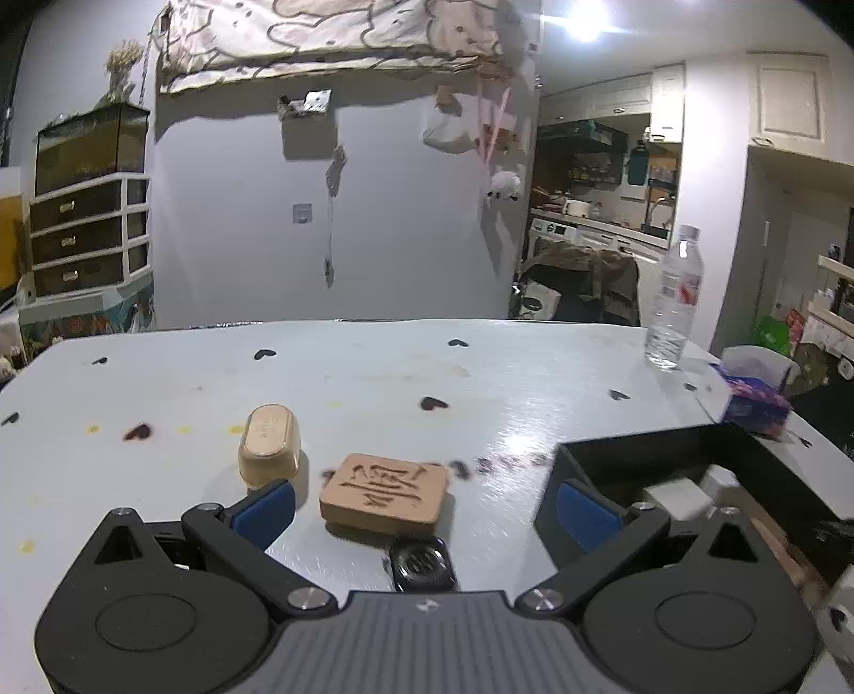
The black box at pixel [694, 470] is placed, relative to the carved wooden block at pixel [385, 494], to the right in this shot.
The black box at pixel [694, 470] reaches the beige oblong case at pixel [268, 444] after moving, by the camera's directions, 33 centimetres to the left, 3 centimetres up and 3 centimetres back.
